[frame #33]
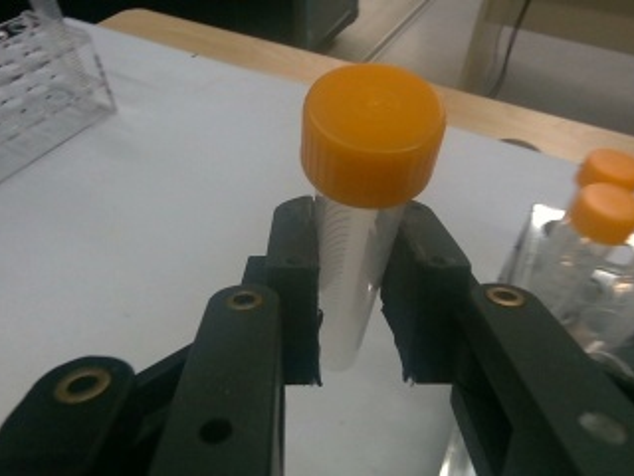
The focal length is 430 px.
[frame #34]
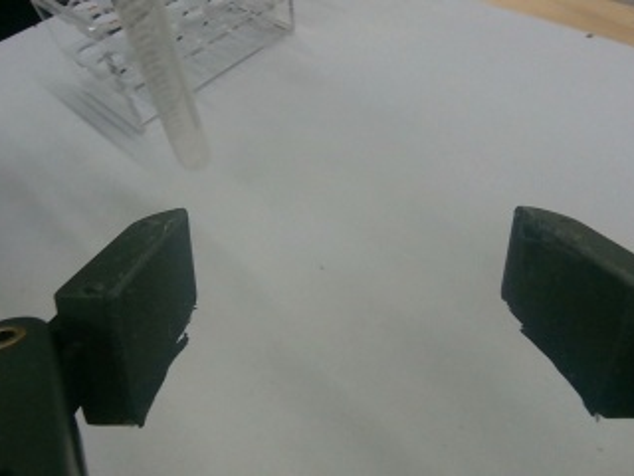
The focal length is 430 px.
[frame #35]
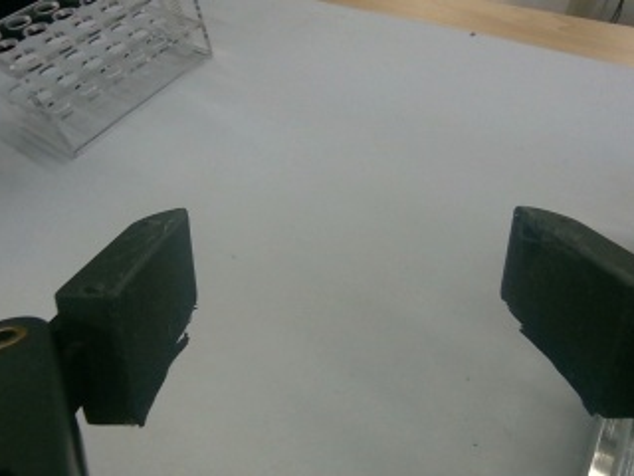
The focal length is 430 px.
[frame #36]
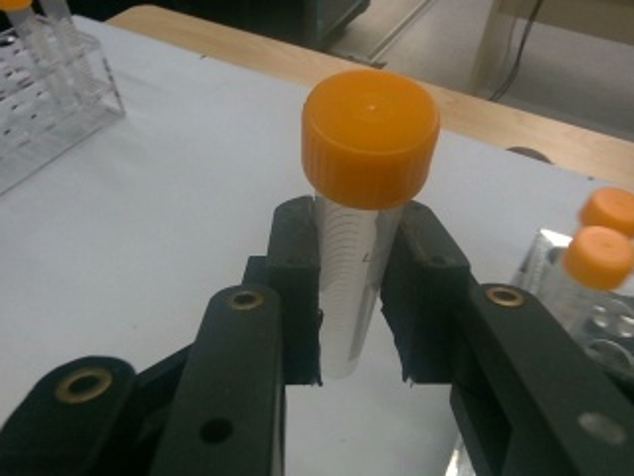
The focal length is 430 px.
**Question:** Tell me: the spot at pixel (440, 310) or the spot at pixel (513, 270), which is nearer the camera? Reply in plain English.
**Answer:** The spot at pixel (440, 310), I think.

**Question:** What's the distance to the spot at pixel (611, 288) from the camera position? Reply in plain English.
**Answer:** I'd estimate 14.4 cm.

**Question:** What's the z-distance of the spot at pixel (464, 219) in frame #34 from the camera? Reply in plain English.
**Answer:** About 23.7 cm from the camera.

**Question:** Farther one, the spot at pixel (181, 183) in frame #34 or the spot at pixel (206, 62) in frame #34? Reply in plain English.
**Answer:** The spot at pixel (206, 62) in frame #34, it's more distant.

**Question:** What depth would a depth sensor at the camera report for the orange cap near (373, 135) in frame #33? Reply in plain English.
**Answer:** Looks like 5.1 cm.

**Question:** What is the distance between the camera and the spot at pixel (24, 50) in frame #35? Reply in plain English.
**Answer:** Maybe 28.7 cm.

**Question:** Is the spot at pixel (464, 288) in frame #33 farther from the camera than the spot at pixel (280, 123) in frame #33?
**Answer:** no

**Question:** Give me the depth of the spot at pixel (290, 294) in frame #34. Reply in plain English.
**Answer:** It's 21.8 cm away.

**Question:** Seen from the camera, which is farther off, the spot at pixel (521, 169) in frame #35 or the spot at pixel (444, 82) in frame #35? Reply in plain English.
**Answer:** The spot at pixel (444, 82) in frame #35 is further away.

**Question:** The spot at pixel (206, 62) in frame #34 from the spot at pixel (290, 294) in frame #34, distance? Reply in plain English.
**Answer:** Straight line: 19.7 cm.

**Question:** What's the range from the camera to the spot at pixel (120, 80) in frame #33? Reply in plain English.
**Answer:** It's about 43.6 cm away.

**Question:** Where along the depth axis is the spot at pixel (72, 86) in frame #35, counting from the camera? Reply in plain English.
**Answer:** Estimated at 30.7 cm.

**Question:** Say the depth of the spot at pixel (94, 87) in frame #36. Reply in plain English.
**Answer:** Estimated at 37.0 cm.

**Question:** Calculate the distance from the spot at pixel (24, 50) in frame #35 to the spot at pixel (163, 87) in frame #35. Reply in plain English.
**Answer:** My estimate is 10.2 cm.

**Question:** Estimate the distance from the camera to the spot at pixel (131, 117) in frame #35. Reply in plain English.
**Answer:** It's about 34.5 cm away.

